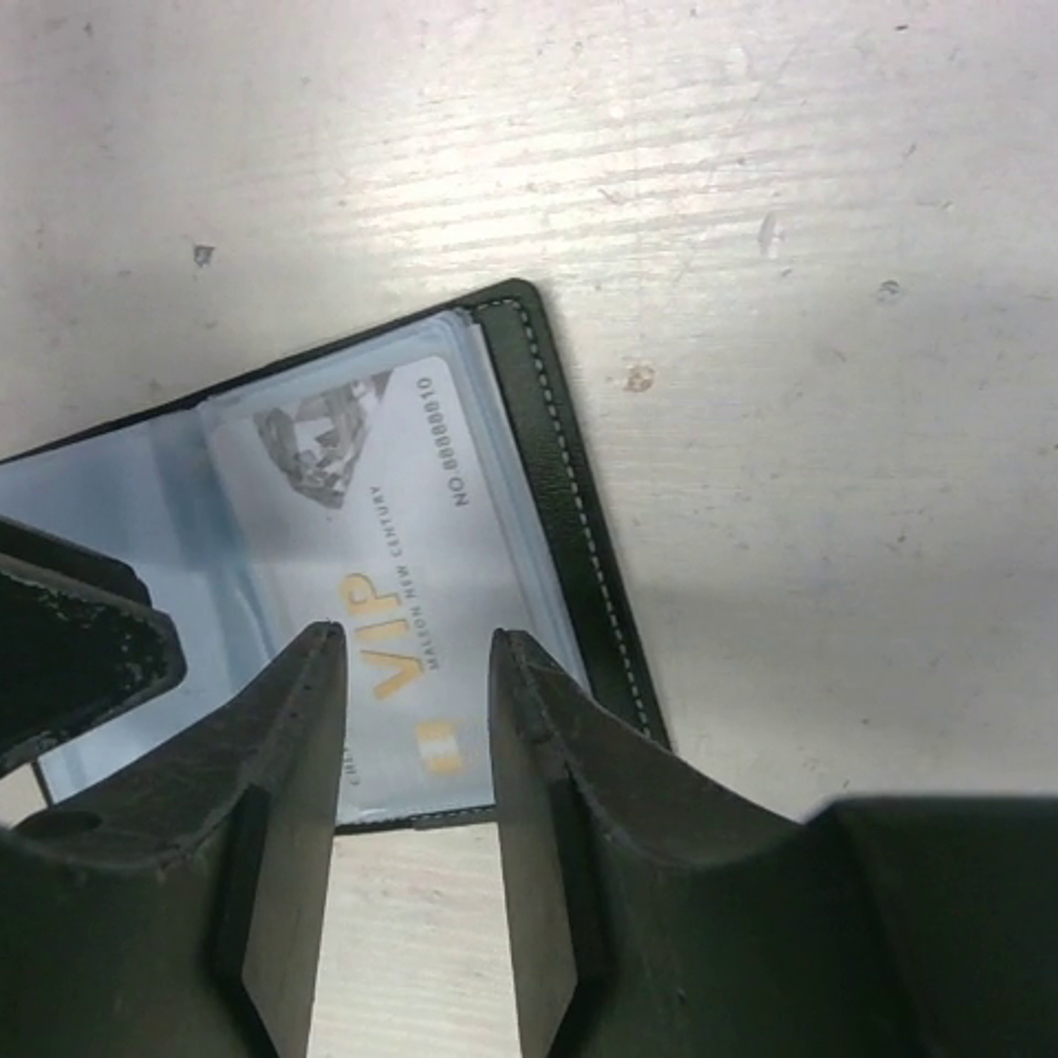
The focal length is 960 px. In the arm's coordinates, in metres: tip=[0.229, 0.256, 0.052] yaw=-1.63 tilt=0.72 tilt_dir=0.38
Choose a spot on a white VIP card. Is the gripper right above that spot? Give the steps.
White VIP card: pixel (347, 461)
Going straight down, the gripper lands at: (486, 578)
Offset right in the image ≈ -0.027 m
Offset up in the image ≈ 0.021 m
Image right, in the arm's axes = (cos(yaw), sin(yaw)) = (cos(-1.63), sin(-1.63)) = (-0.059, -0.998)
Image up, in the arm's axes = (-sin(yaw), cos(yaw)) = (0.998, -0.059)
Move = offset right × image right + offset up × image up = -0.027 × (-0.059, -0.998) + 0.021 × (0.998, -0.059) = (0.023, 0.026) m
Goal = tip + move = (0.229, 0.256) + (0.023, 0.026) = (0.252, 0.282) m
Distance to move = √(0.023² + 0.026²) = 0.035 m
Lined up (within 0.02 m)? 0.035 ≥ 0.02, so no
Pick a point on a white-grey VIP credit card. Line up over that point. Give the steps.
White-grey VIP credit card: pixel (307, 501)
Going straight down, the gripper lands at: (486, 578)
Offset right in the image ≈ -0.037 m
Offset up in the image ≈ 0.013 m
Image right, in the arm's axes = (cos(yaw), sin(yaw)) = (cos(-1.63), sin(-1.63)) = (-0.059, -0.998)
Image up, in the arm's axes = (-sin(yaw), cos(yaw)) = (0.998, -0.059)
Move = offset right × image right + offset up × image up = -0.037 × (-0.059, -0.998) + 0.013 × (0.998, -0.059) = (0.015, 0.036) m
Goal = tip + move = (0.229, 0.256) + (0.015, 0.036) = (0.244, 0.292) m
Distance to move = √(0.015² + 0.036²) = 0.039 m
Lined up to begin with (within 0.02 m)? 0.039 ≥ 0.02, so no
